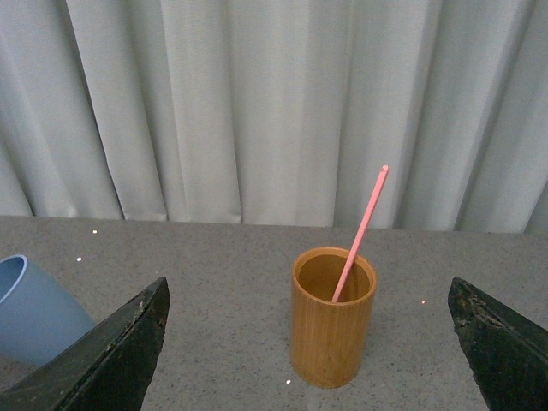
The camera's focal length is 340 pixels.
For a two-finger grasp, how wide is the cup @ column 328, row 330, in mm? Write numbers in words. Seventy-three millimetres.
Give me a length estimate for the cup @ column 328, row 330. Give it in mm. Write numbers in words. One hundred forty-seven millimetres.
